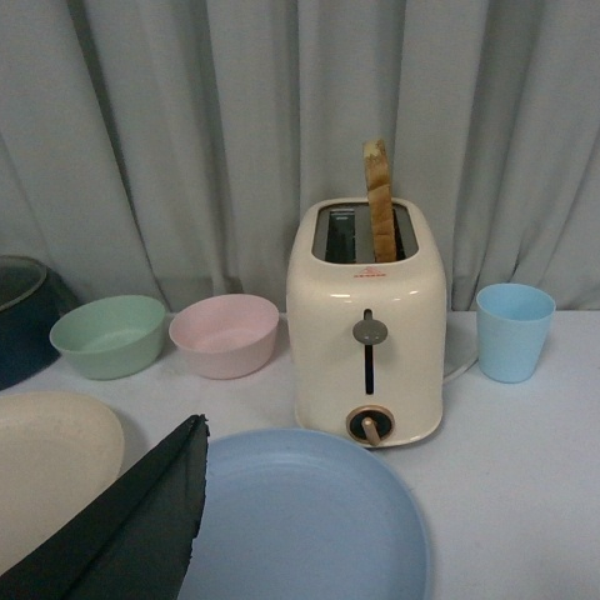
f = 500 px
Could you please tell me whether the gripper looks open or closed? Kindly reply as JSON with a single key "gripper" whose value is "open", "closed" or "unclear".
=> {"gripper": "unclear"}
In the wrist camera image, what side-to-side and up-down translation aligns the tool tip with the light blue plate seen at <305, 526>? Report lengths in metres.
=> You'd go 0.042 metres to the left and 0.259 metres down.
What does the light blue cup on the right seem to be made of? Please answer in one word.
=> Plastic
How much more forward travel do the fingers need to be level with the light blue plate seen at <305, 526>? Report lengths in metres.
=> About 0.162 metres, forward only.
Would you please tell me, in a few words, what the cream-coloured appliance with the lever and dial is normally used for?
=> Toasting slices of bread
